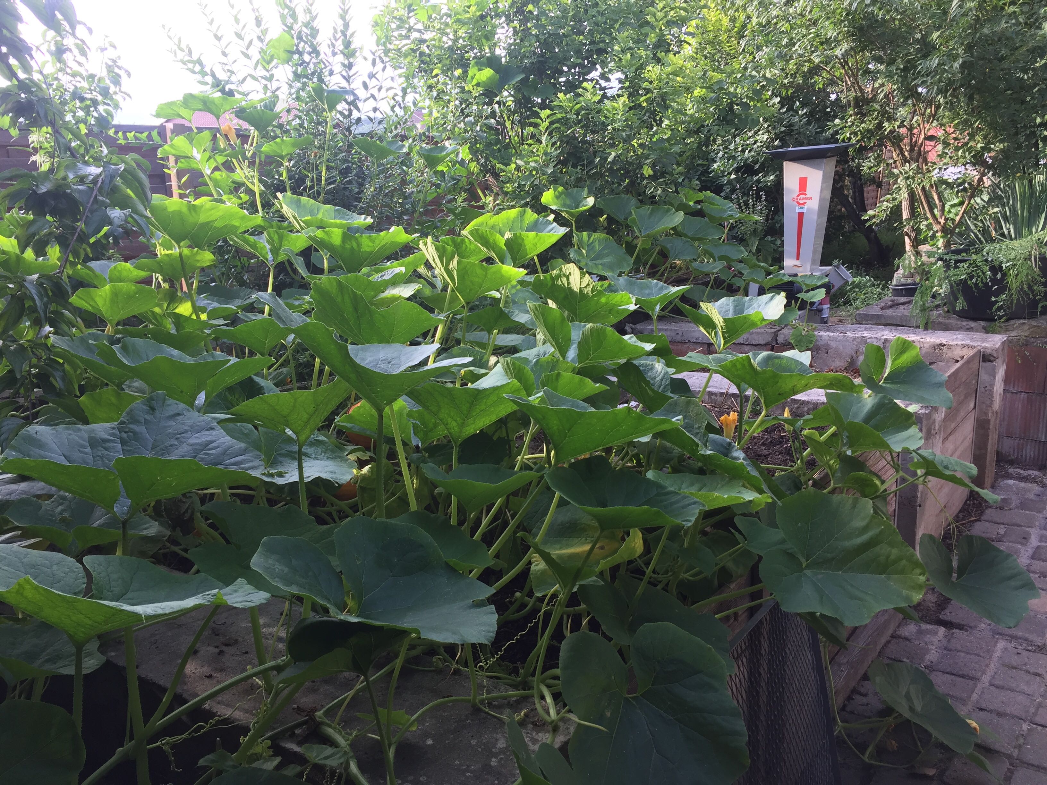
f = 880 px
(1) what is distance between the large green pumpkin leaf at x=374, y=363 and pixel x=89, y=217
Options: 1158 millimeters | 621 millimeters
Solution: 1158 millimeters
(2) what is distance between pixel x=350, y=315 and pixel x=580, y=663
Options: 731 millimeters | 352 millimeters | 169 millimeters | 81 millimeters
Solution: 731 millimeters
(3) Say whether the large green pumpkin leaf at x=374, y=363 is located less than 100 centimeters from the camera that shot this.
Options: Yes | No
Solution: No
